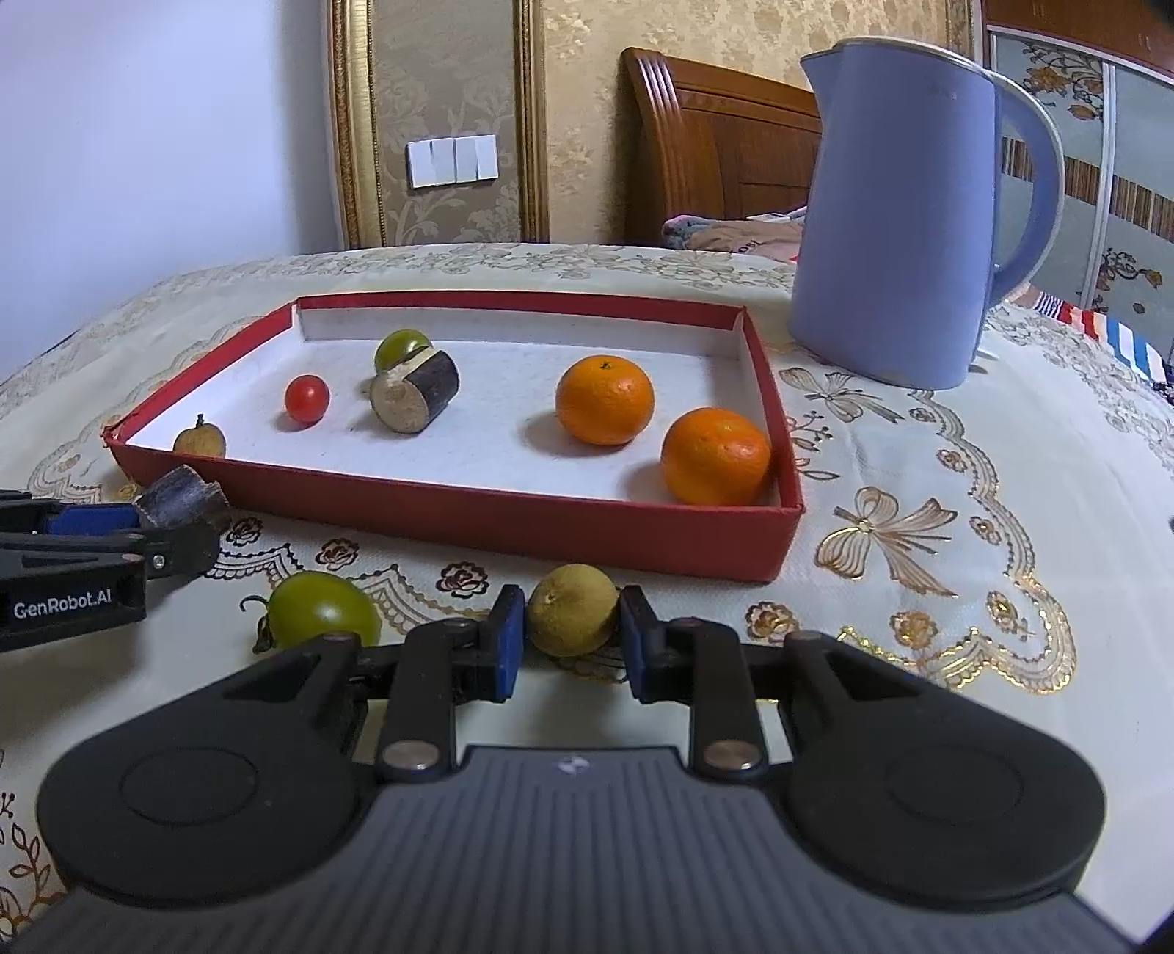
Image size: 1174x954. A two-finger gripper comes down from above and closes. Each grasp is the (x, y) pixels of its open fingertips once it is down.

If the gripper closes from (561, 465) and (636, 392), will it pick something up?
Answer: Yes

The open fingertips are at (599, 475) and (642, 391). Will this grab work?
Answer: Yes

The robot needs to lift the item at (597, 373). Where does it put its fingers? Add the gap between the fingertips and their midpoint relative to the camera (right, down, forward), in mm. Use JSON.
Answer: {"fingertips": [[529, 412], [685, 434]], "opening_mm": 74, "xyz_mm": [16, -19, 252]}

